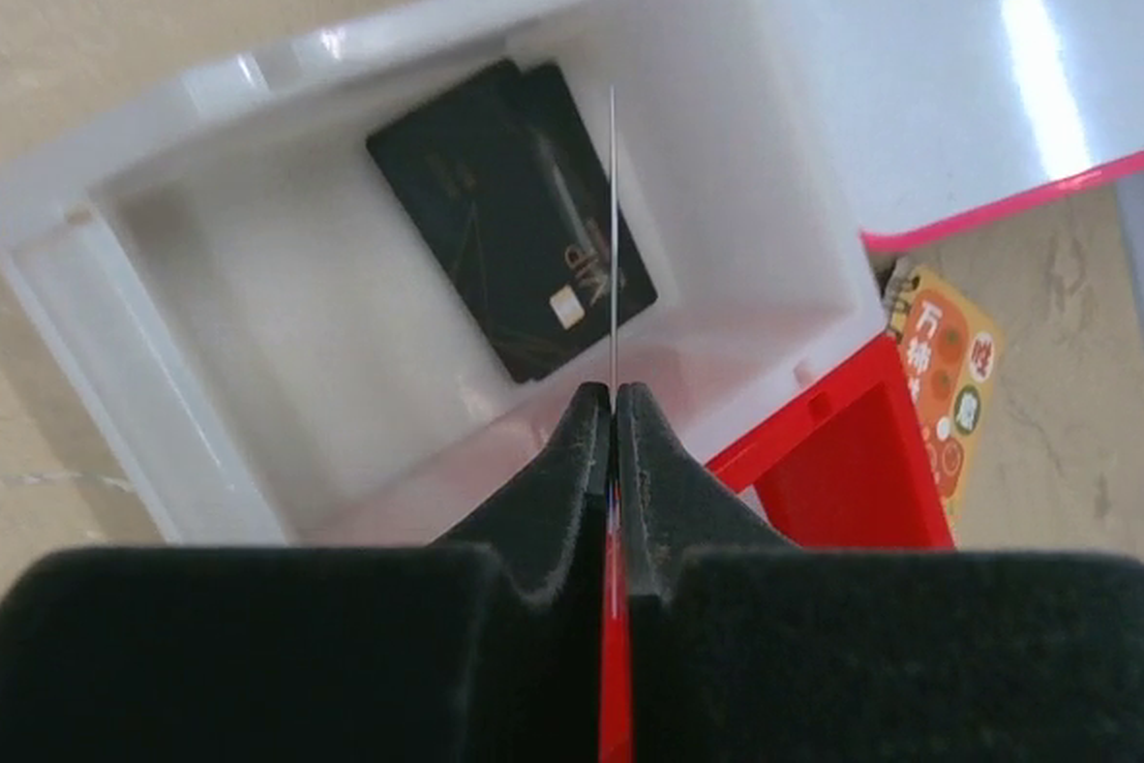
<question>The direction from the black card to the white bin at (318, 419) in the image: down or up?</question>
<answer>down</answer>
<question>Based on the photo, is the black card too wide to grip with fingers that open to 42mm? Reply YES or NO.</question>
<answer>YES</answer>
